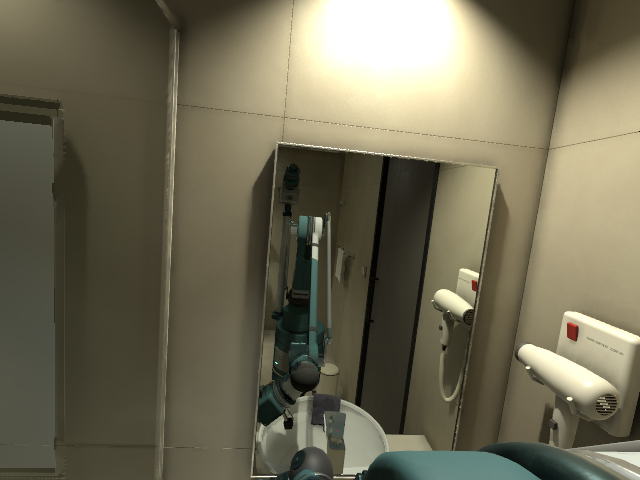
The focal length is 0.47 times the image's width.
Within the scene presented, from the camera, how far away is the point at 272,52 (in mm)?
669

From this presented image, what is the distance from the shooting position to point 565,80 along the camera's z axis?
719mm

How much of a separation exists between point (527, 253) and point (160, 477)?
1056mm

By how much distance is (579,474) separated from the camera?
0.081 m

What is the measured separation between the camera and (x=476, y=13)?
0.696 meters

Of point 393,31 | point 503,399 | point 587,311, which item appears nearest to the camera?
point 587,311

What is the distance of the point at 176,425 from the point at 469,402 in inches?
29.15

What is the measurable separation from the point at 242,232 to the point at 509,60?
2.380 ft

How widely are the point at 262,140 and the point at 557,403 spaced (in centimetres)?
77.0

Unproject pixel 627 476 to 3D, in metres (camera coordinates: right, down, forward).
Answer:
(0.085, 0.065, 0.087)

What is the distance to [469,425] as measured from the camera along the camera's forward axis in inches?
32.57

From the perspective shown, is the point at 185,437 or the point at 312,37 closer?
the point at 312,37

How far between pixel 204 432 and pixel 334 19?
998 millimetres

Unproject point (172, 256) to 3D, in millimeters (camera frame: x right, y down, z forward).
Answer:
(-332, 37, 705)

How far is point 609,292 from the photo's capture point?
582 mm

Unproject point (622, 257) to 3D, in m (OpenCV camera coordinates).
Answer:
(0.546, 0.032, 0.565)

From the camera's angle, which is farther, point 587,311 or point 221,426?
point 221,426

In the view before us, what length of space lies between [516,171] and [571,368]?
0.439 m

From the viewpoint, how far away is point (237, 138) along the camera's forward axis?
68.5 cm

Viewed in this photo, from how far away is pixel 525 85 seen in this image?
726mm

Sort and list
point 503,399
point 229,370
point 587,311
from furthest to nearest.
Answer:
point 503,399
point 229,370
point 587,311

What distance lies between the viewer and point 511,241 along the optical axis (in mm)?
772

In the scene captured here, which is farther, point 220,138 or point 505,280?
point 505,280
